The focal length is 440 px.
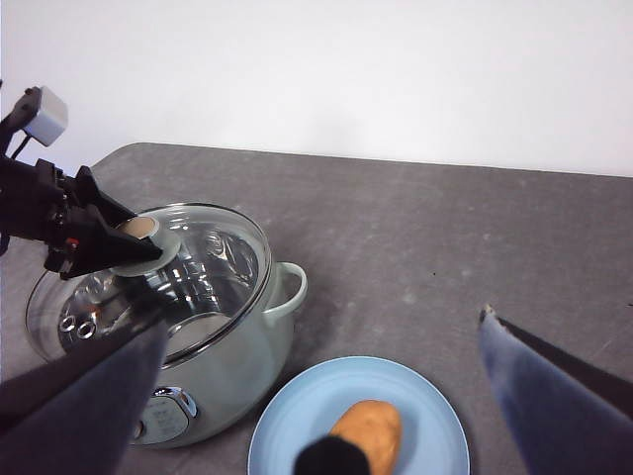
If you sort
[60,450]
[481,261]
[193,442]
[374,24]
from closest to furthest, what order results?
1. [60,450]
2. [193,442]
3. [481,261]
4. [374,24]

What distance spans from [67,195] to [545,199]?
643 millimetres

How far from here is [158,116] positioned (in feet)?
3.29

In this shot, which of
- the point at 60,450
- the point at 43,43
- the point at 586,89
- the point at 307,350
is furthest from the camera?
the point at 43,43

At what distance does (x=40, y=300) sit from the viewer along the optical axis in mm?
456

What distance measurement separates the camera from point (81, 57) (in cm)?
97.3

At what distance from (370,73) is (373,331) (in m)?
0.45

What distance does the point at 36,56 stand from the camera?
101.3cm

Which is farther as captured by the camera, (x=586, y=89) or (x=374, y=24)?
(x=374, y=24)

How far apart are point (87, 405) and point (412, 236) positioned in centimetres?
60.9

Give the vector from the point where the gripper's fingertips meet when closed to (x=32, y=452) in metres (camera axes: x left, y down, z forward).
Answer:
(0.050, 0.011, -0.058)

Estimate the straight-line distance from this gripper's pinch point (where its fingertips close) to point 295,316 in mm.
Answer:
453

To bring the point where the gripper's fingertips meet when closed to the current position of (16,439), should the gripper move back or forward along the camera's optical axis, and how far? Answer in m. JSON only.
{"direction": "back", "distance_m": 0.061}

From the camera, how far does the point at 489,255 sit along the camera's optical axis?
0.62m

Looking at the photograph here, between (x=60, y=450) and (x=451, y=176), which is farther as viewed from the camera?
(x=451, y=176)

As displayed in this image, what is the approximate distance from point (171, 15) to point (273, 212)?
0.42 m

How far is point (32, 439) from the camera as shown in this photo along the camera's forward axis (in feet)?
0.25

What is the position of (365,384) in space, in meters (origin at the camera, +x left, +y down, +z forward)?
(-0.044, 0.159, 0.478)

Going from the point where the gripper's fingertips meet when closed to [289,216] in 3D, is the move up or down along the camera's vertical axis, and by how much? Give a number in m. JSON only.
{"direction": "up", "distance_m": 0.060}

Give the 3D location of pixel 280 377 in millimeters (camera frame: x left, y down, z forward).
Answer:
(50, 161, 508)

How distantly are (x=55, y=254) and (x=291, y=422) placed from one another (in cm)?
27.2

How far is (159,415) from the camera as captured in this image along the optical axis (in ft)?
1.27

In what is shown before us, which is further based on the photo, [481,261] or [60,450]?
[481,261]

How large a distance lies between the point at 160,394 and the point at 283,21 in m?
0.64

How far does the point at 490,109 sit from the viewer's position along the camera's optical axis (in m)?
0.73

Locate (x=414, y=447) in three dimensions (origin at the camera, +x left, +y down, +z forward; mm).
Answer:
(-85, 200, 423)

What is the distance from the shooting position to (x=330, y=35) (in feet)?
2.46
